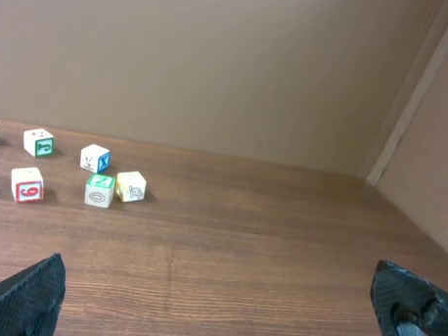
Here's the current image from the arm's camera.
Operator: So is the white cube seen at x=131, y=182 left of the fingers, or right of them?
1) left
2) right
Robot: 1
Operator: I need the distance from the fingertips to the green-faced cube seen at x=101, y=183.
1) 740 mm
2) 343 mm
Robot: 2
Operator: Approach-axis distance from fingertips to the white cube seen at x=131, y=182, please.
1) 303 mm
2) 156 mm
3) 80 mm
Robot: 1
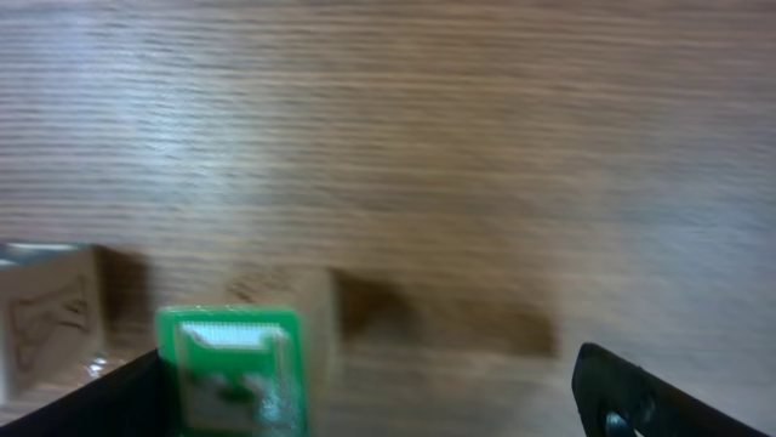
Operator: So is the white cube seen at x=50, y=285 left of the fingers, or right of them?
1) left
2) right
Robot: 1
Operator: Approach-axis distance from fingertips to the white cube seen at x=50, y=285, please. (Unit: millimetres)
Robot: 7 mm
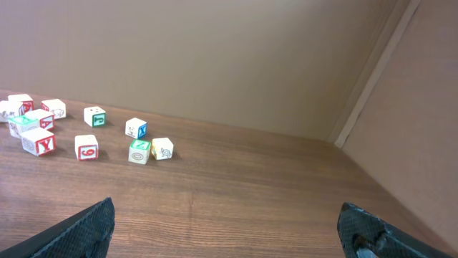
Operator: So is the white cube seen at x=162, y=145 left of the fingers, or right of them?
1) left
2) right
Robot: 1
Operator: Approach-axis distance from fingertips to the white cube seen at x=162, y=145, please.
1) 644 mm
2) 303 mm
3) 142 mm
Robot: 2
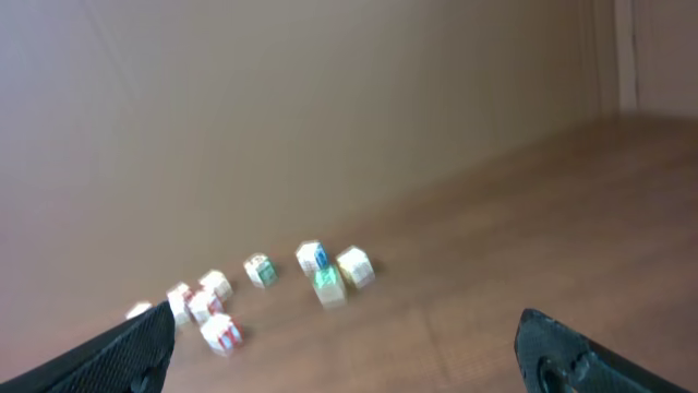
Operator: So is the green-faced cube seen at x=328, y=284 left of the fingers, or right of them?
1) right
2) left
Robot: 2
Operator: Approach-axis distance from fingertips to the green-faced cube seen at x=328, y=284, please.
1) 416 mm
2) 273 mm
3) 179 mm
Robot: 2
